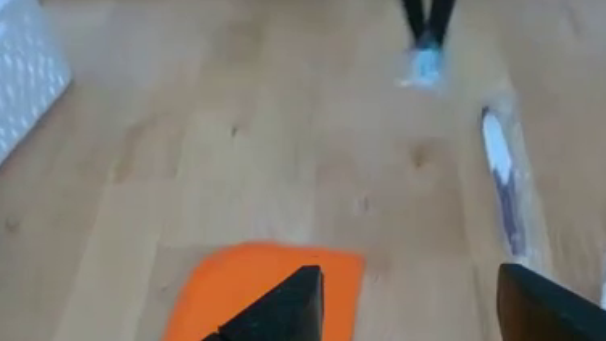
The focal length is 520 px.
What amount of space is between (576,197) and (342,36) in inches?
8.59

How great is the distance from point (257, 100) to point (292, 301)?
1.027ft

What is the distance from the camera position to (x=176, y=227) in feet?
1.084

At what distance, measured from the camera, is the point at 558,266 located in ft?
0.920

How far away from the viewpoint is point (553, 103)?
35.4 cm

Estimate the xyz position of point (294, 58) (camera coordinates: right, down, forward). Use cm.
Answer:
(-0.6, -8.7, 41.3)

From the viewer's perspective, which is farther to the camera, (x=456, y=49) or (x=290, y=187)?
(x=456, y=49)

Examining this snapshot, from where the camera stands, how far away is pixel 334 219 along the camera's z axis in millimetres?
319

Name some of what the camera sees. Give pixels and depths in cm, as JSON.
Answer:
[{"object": "orange sheet", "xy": [221, 283], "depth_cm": 30.1}]

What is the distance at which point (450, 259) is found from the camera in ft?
0.958

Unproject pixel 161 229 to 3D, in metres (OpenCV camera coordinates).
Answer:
(-0.086, 0.037, 0.332)

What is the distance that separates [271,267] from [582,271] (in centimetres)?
17.7

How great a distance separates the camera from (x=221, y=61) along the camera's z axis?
420mm

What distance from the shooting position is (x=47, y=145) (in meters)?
0.386

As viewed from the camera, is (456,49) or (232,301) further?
(456,49)

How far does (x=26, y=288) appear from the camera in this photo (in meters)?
0.318

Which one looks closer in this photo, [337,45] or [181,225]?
[181,225]

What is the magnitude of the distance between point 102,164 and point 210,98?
0.288 ft
